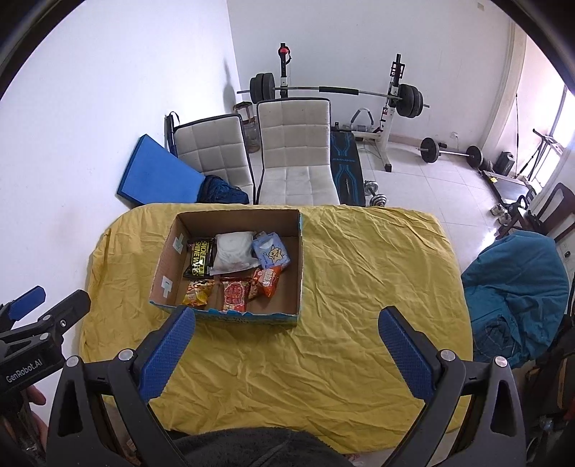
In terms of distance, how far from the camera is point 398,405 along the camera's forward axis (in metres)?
0.358

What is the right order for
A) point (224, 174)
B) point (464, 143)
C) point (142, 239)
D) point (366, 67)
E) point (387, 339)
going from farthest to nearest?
point (464, 143)
point (366, 67)
point (224, 174)
point (142, 239)
point (387, 339)

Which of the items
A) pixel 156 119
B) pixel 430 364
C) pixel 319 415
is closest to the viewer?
pixel 430 364

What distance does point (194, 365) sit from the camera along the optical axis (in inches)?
17.10

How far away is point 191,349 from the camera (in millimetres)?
455

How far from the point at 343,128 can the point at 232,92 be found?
1.160 m

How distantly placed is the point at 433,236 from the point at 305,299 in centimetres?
44.6

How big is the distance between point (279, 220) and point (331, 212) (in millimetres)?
187

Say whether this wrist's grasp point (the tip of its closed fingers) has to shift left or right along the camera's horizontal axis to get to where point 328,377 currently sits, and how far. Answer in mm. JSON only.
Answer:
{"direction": "right", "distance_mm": 92}

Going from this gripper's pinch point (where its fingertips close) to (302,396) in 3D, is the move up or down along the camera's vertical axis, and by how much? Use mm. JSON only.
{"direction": "down", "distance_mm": 292}

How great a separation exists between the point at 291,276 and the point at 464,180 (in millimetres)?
2455

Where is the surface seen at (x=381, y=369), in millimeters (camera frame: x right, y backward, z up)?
(216, -411, -284)

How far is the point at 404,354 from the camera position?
8.0cm

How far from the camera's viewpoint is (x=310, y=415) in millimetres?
369

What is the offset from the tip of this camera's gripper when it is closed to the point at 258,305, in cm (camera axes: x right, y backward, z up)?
(-6.7, -38.2, -10.8)

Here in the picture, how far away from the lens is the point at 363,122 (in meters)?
1.926

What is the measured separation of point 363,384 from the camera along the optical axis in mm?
400

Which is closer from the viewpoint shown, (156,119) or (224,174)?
(156,119)

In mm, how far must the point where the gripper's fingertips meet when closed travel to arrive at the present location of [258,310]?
398

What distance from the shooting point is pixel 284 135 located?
1122mm

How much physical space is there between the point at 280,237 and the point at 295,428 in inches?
18.92

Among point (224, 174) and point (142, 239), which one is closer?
point (142, 239)

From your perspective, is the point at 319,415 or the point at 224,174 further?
the point at 224,174

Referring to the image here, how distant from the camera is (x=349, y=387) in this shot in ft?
1.313

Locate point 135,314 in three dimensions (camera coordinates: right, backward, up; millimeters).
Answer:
(-417, -489, -195)

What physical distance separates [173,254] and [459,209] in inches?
86.01

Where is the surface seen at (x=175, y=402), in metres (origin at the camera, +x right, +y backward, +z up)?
(-0.265, -0.379, -0.377)
